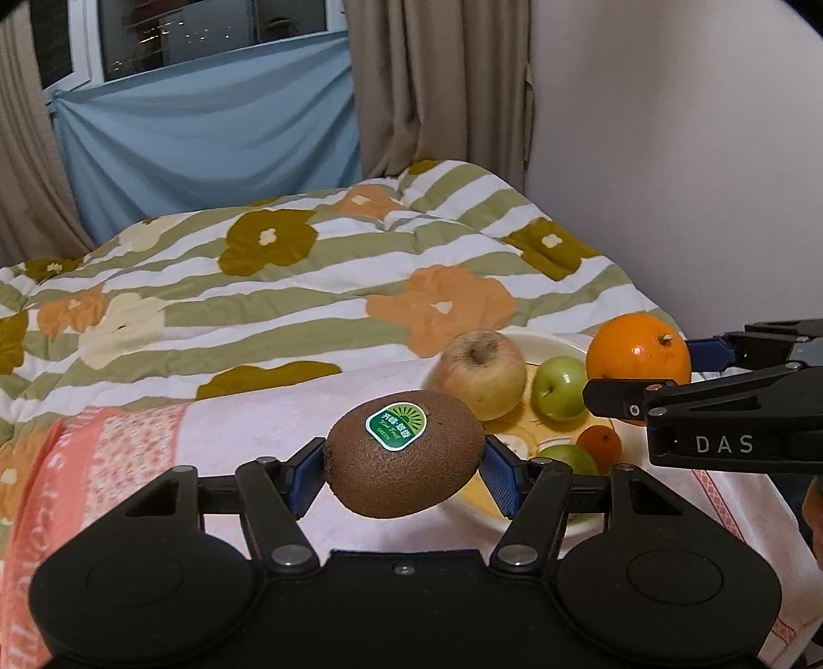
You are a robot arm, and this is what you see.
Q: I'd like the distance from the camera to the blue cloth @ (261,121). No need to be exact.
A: About 1.11 meters.
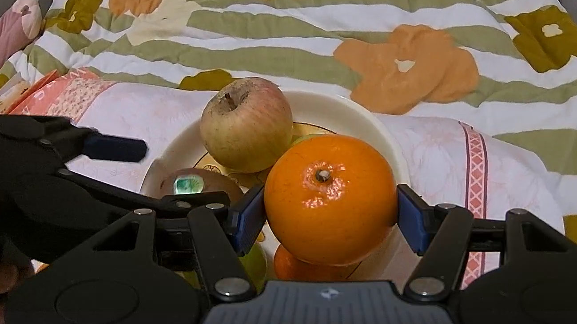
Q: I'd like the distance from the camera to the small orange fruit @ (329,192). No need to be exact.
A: About 0.11 meters.
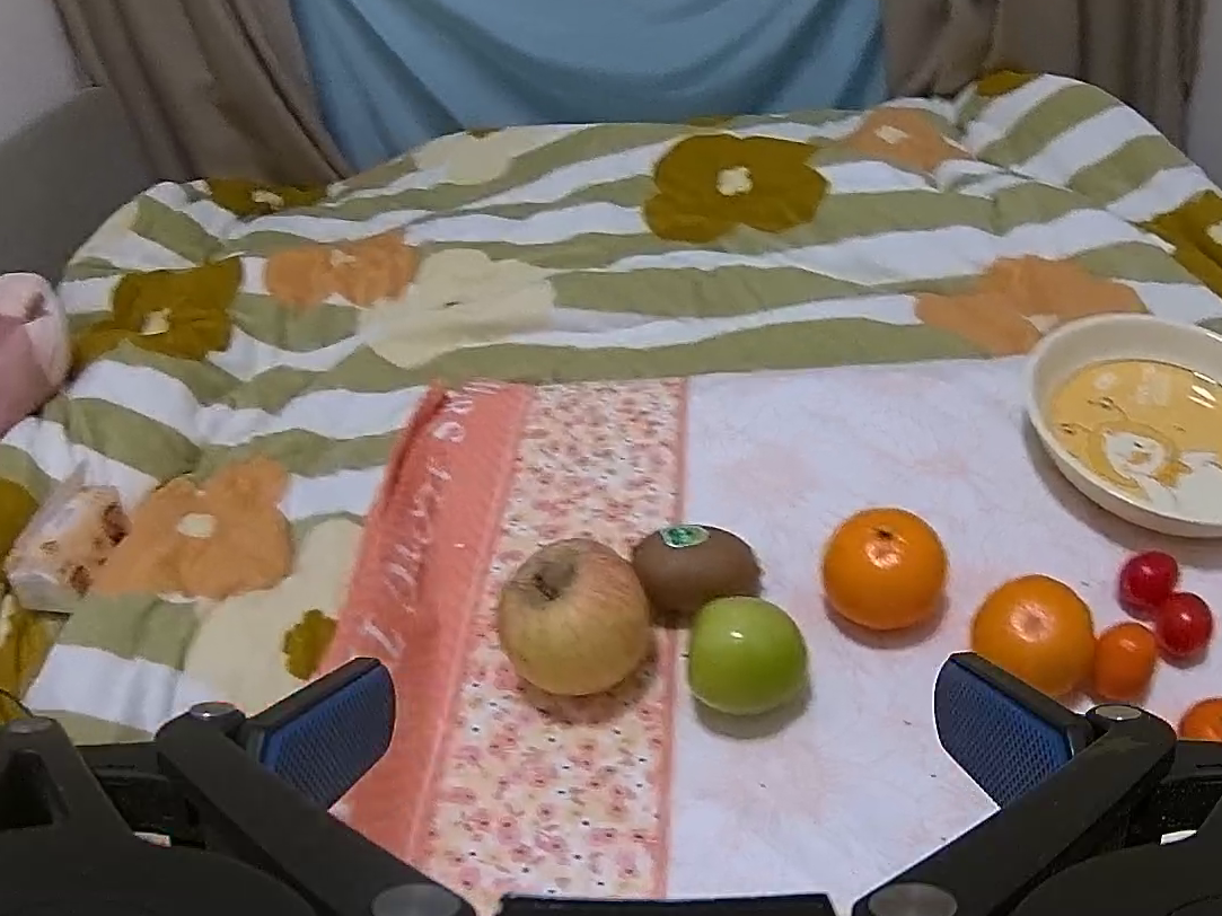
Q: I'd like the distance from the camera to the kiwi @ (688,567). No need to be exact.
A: About 0.41 meters.
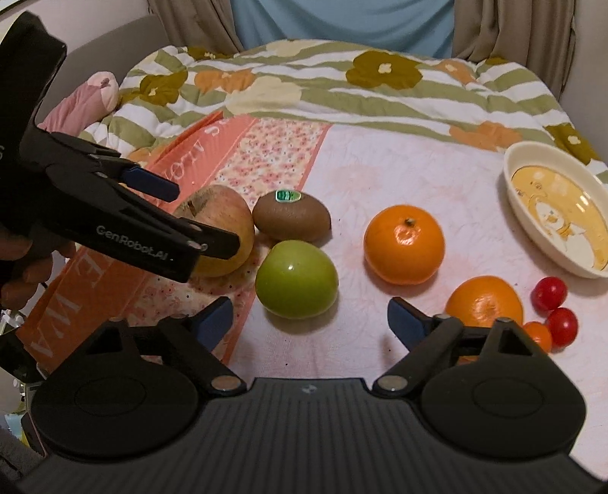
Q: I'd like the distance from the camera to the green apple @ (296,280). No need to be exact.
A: About 0.17 meters.
